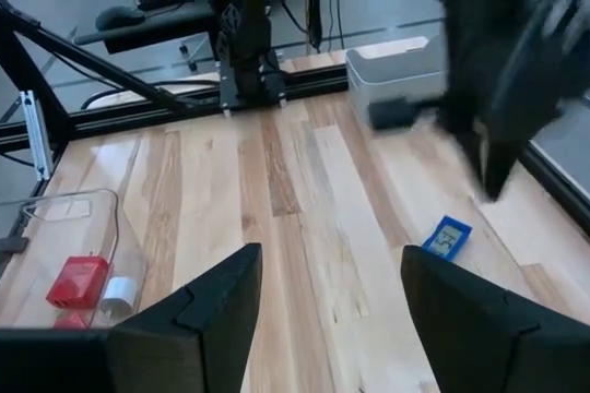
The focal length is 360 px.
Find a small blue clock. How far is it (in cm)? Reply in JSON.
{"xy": [446, 241], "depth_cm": 41.0}
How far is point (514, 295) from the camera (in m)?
0.07
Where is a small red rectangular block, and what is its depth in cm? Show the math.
Location: (77, 287)
Edge pixels: (68, 307), (87, 256)
Span in the image = √((87 − 68)² + (307 − 256)²) = 54 px
Real span ≈ 6.0 cm
Distance = focal length × real span / span in the image = 360 × 6.0 / 54 = 40.0 cm
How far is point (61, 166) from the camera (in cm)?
61.7
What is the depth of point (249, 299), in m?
0.09
